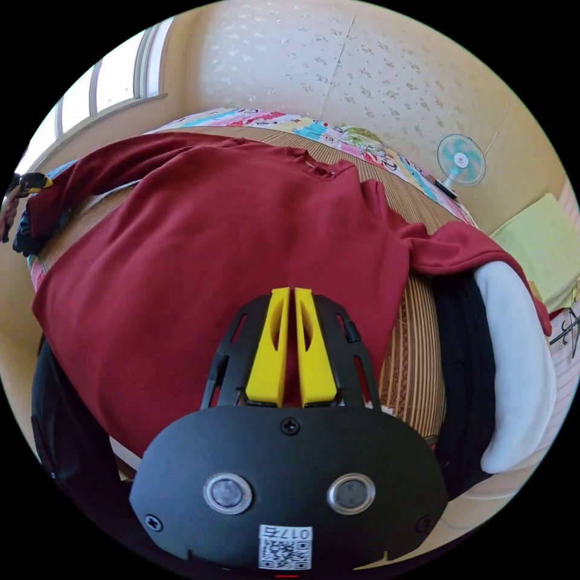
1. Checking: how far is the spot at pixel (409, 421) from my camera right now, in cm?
13.3 centimeters.
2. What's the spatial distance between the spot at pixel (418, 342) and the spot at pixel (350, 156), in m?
0.752 meters.
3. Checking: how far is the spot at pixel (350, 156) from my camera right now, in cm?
54.8 centimeters.
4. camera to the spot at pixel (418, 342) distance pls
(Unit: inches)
7.3 inches.
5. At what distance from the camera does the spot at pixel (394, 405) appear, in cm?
14.2 centimeters.
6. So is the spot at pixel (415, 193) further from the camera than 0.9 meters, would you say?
Nope.
